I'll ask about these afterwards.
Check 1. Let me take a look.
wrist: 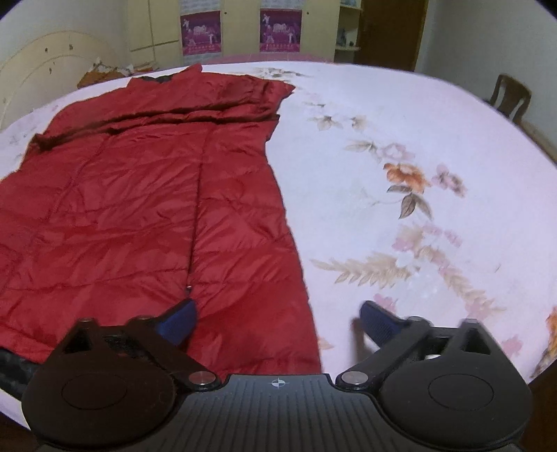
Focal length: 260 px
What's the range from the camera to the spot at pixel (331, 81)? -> Around 495mm
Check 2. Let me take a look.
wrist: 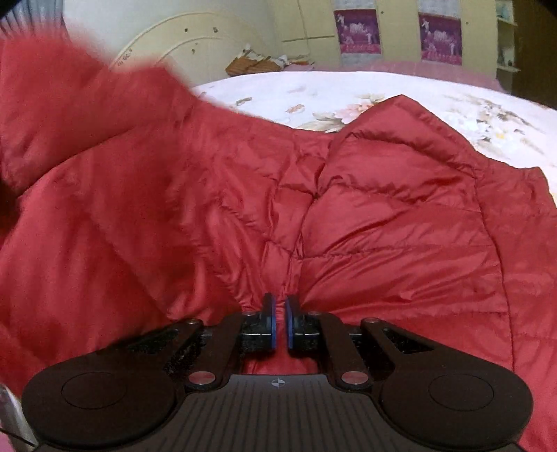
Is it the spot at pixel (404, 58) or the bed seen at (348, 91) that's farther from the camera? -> The spot at pixel (404, 58)
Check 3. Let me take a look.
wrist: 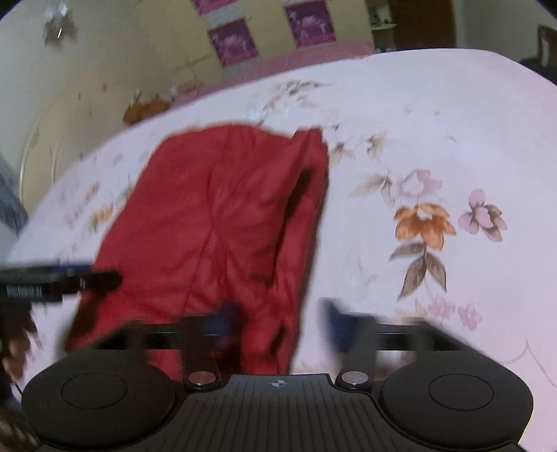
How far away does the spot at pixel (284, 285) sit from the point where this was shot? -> Around 162mm
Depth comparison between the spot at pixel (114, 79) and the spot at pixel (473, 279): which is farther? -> The spot at pixel (114, 79)
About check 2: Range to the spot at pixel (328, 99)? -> Around 384mm
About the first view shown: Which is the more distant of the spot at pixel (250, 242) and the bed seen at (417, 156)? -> The bed seen at (417, 156)
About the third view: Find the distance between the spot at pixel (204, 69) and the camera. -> Around 2090mm
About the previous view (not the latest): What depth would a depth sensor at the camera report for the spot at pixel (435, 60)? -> Around 1507mm
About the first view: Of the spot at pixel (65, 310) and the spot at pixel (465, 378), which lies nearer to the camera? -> The spot at pixel (465, 378)
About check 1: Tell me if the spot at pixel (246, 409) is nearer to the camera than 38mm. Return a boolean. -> False
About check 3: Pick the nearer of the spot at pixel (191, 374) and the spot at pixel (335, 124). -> The spot at pixel (191, 374)
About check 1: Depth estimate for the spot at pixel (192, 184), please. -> Around 220mm
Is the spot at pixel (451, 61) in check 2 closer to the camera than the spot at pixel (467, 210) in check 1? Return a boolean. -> False
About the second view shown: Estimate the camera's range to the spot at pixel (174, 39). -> Around 1066mm
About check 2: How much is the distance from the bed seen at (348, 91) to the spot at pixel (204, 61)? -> Around 1402mm
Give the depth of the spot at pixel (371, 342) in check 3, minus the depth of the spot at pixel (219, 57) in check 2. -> -1332mm
